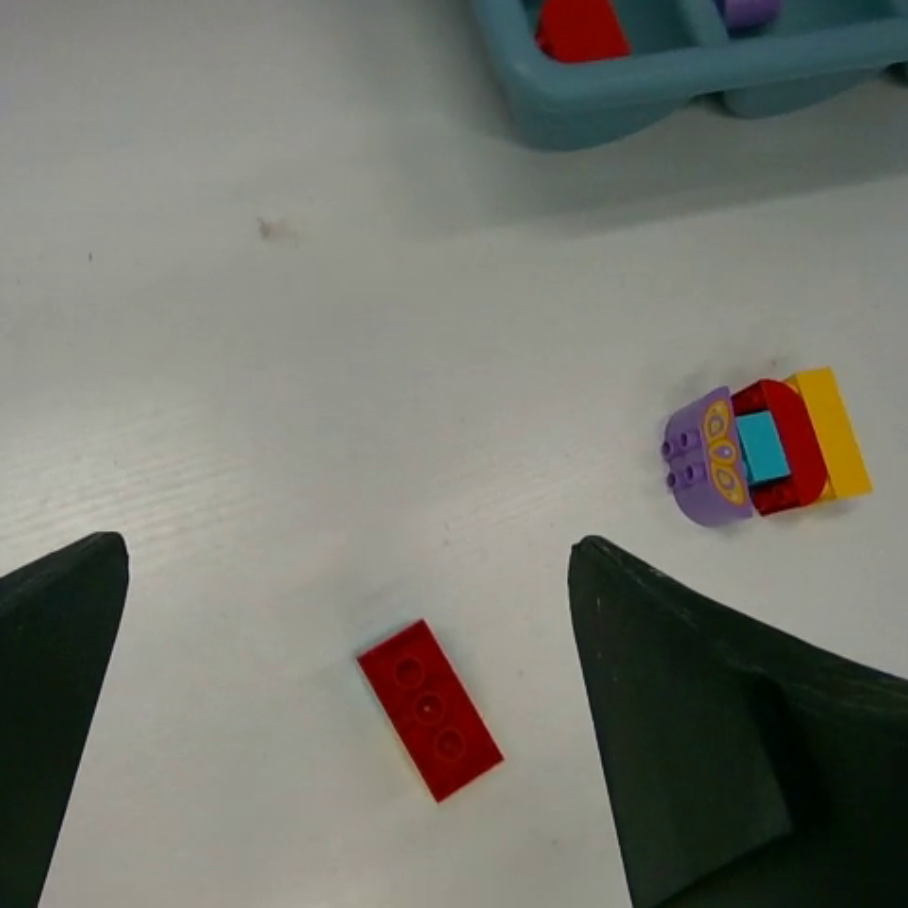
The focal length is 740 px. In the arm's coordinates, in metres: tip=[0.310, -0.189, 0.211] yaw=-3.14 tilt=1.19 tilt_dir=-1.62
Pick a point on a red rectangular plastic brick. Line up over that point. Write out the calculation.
Red rectangular plastic brick: pixel (417, 685)
Going straight down, the gripper lands at: (304, 629)
Error right in the picture ≈ 0.043 m
Error up in the picture ≈ -0.024 m
Picture right, in the arm's axes = (cos(yaw), sin(yaw)) = (cos(-3.14), sin(-3.14)) = (-1.000, -0.002)
Picture up, in the arm's axes = (-sin(yaw), cos(yaw)) = (0.002, -1.000)
Move = error right * picture right + error up * picture up = 0.043 * (-1.000, -0.002) + (-0.024) * (0.002, -1.000) = (-0.043, 0.024) m
New position = tip + move = (0.310, -0.189) + (-0.043, 0.024) = (0.267, -0.165) m
Length of the move = sqrt((-0.043)^2 + 0.024^2) = 0.049 m
Lined up already (within 0.02 m)? 0.049 >= 0.02, so no
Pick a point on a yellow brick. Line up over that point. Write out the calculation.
Yellow brick: pixel (816, 386)
Going straight down, the gripper lands at: (304, 629)
Error right in the picture ≈ 0.239 m
Error up in the picture ≈ 0.115 m
Picture right, in the arm's axes = (cos(yaw), sin(yaw)) = (cos(-3.14), sin(-3.14)) = (-1.000, -0.002)
Picture up, in the arm's axes = (-sin(yaw), cos(yaw)) = (0.002, -1.000)
Move = error right * picture right + error up * picture up = 0.239 * (-1.000, -0.002) + 0.115 * (0.002, -1.000) = (-0.239, -0.115) m
New position = tip + move = (0.310, -0.189) + (-0.239, -0.115) = (0.071, -0.304) m
Length of the move = sqrt((-0.239)^2 + (-0.115)^2) = 0.265 m
Lined up already (within 0.02 m)? 0.265 >= 0.02, so no
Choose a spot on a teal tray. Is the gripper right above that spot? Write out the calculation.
Teal tray: pixel (823, 46)
Going straight down, the gripper lands at: (304, 629)
Error right in the picture ≈ 0.216 m
Error up in the picture ≈ 0.246 m
Picture right, in the arm's axes = (cos(yaw), sin(yaw)) = (cos(-3.14), sin(-3.14)) = (-1.000, -0.002)
Picture up, in the arm's axes = (-sin(yaw), cos(yaw)) = (0.002, -1.000)
Move = error right * picture right + error up * picture up = 0.216 * (-1.000, -0.002) + 0.246 * (0.002, -1.000) = (-0.216, -0.246) m
New position = tip + move = (0.310, -0.189) + (-0.216, -0.246) = (0.094, -0.435) m
Length of the move = sqrt((-0.216)^2 + (-0.246)^2) = 0.327 m
Lined up (within 0.02 m)? 0.327 >= 0.02, so no
